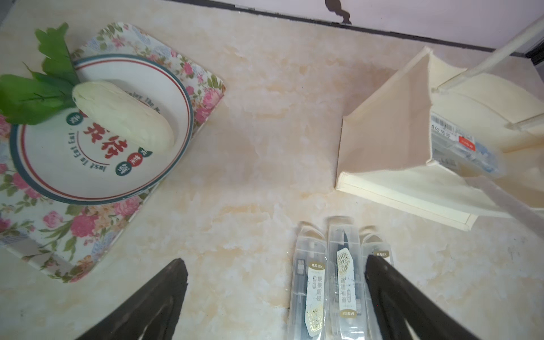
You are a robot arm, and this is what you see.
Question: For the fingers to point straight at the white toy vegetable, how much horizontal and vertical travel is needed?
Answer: That's 17.9 cm left and 3.9 cm up.

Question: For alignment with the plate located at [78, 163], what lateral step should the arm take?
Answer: Something like 24.3 cm left.

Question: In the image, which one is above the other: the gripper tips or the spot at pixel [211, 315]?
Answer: In the image, the gripper tips are above the spot at pixel [211, 315].

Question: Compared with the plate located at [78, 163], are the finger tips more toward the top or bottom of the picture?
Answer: The finger tips are closer to the bottom edge than the plate located at [78, 163].

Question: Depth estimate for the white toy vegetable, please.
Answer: It's 21.7 cm away.

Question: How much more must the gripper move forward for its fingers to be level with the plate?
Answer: 14.8 cm.

